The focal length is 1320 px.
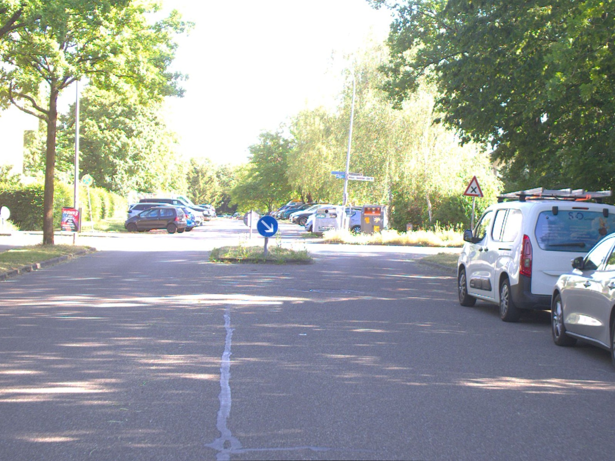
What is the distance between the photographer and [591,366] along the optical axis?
13869mm

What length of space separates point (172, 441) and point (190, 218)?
6453 cm

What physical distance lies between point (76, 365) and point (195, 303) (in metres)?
8.44

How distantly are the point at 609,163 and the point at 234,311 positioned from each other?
868 cm

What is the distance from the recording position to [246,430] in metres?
9.23

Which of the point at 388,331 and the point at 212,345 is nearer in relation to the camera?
the point at 212,345

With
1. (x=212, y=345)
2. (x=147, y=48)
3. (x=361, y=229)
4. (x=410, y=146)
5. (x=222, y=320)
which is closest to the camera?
(x=212, y=345)

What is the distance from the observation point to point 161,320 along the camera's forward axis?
1807 cm

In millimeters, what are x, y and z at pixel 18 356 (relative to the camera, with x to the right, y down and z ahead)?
(-3031, 1309, 13822)

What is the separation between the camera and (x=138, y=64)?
133 feet

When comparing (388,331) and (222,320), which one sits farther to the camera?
(222,320)

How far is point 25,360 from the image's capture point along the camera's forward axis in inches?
524

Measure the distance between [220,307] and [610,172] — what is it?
8.33 meters

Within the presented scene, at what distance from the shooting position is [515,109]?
28.4m

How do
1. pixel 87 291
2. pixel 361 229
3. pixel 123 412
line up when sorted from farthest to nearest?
pixel 361 229
pixel 87 291
pixel 123 412

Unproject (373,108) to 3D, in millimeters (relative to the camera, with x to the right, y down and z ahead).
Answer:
(3625, -6688, 72649)

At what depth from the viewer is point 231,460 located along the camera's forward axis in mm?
8122

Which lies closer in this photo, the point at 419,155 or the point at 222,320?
the point at 222,320

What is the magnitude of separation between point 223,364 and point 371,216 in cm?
6060

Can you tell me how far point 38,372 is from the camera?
12.4m

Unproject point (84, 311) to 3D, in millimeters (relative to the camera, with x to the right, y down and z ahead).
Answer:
(-3305, 1194, 19552)

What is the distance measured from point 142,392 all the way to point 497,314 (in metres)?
10.4

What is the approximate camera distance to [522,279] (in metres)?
18.6
